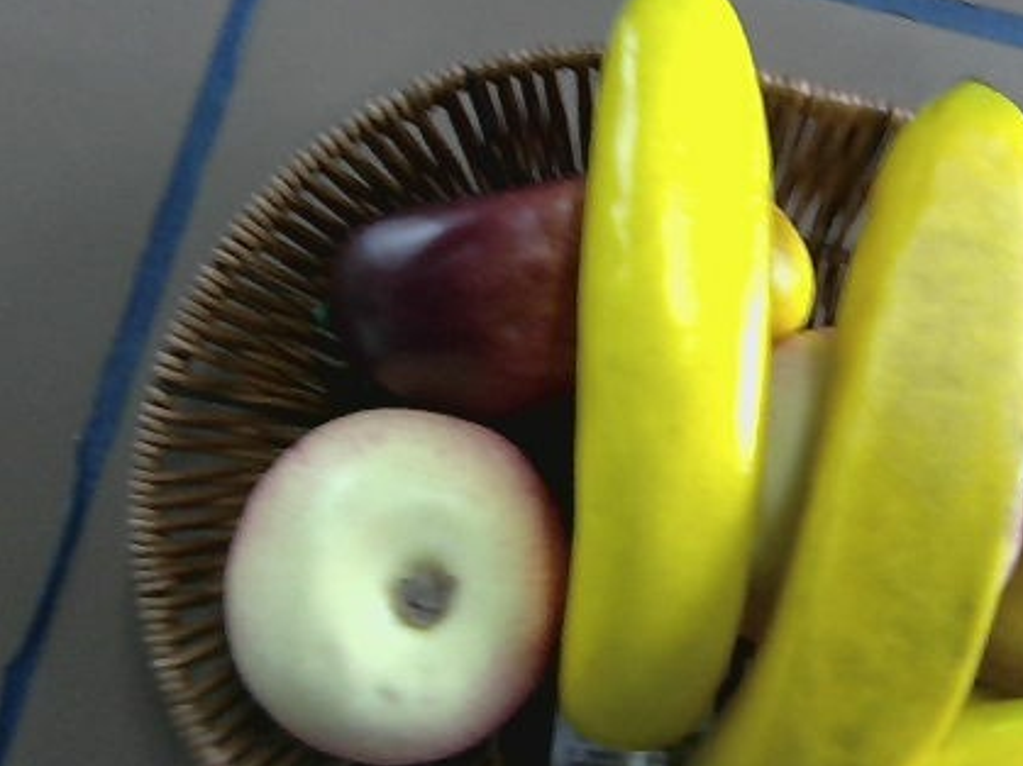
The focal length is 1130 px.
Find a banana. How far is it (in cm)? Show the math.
Pixel: (855, 684)
Edges: (815, 457), (1018, 521)
Apparent span = sqrt((1018 - 815)**2 + (521 - 457)**2) = 213 px
True span ~ 3.9 cm
Distance from the camera = focal length * true span / apparent span = 1130 * 3.9 / 213 = 20.7 cm
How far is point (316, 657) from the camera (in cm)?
24.0
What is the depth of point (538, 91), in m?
0.300
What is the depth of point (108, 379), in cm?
33.0
